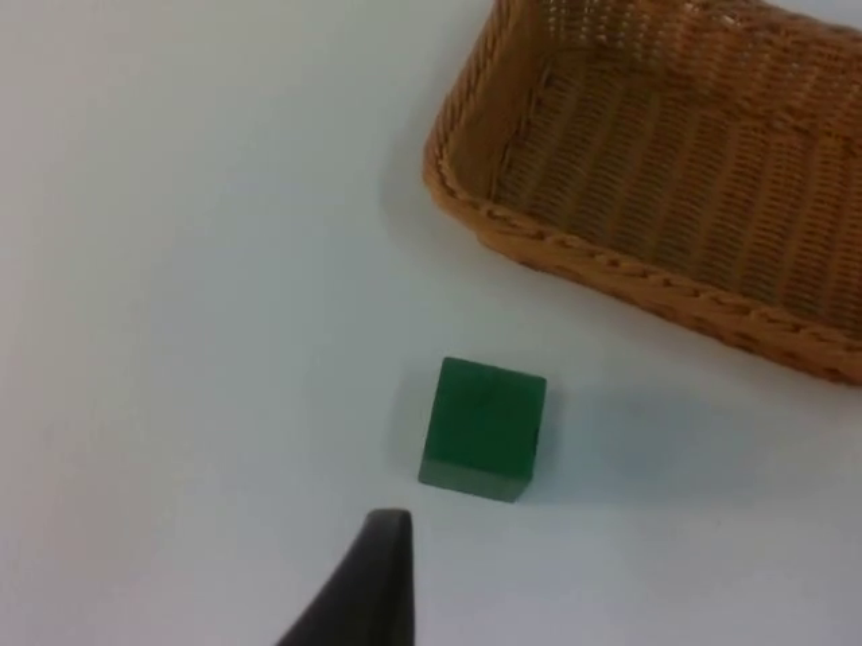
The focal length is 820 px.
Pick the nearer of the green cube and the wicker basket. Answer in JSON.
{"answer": "green cube"}
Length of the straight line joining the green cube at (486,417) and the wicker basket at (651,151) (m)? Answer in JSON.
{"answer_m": 0.207}
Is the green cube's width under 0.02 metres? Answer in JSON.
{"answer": false}
